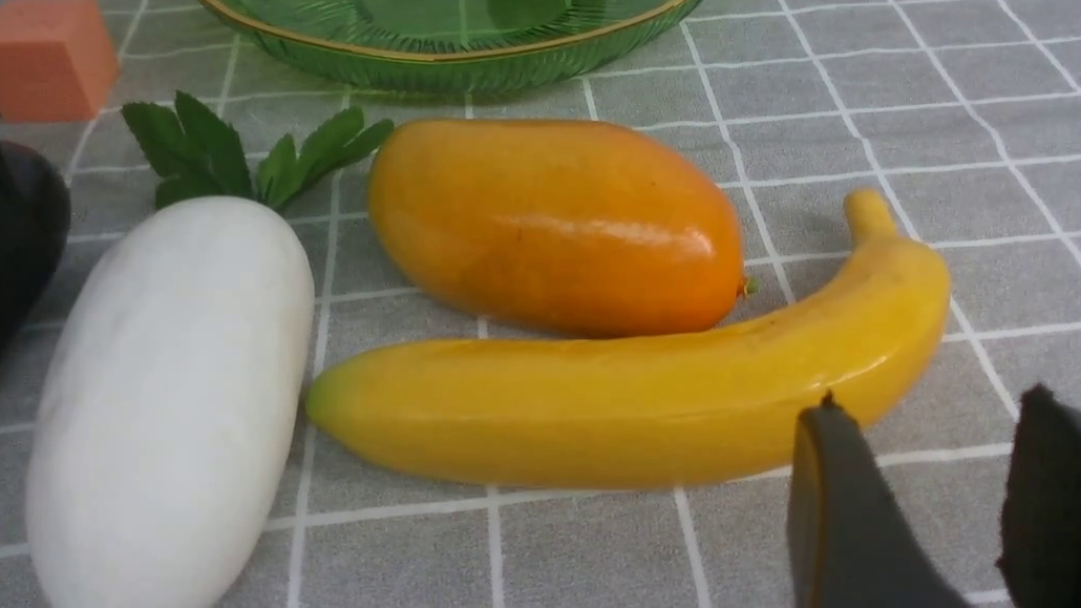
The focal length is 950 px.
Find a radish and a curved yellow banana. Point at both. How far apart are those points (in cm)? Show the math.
Radish: pixel (176, 373), depth ≈ 21.5 cm
Curved yellow banana: pixel (665, 410), depth ≈ 22.7 cm
Gap across the image ≈ 11.2 cm
Depth gap = 22.7 − 21.5 = 1.2 cm
Total distance = √(gap across the image² + depth gap²) = √(11.2² + 1.2²) = 11.3 cm
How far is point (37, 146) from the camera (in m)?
0.364
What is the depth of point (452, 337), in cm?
28.9
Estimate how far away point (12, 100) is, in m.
0.368
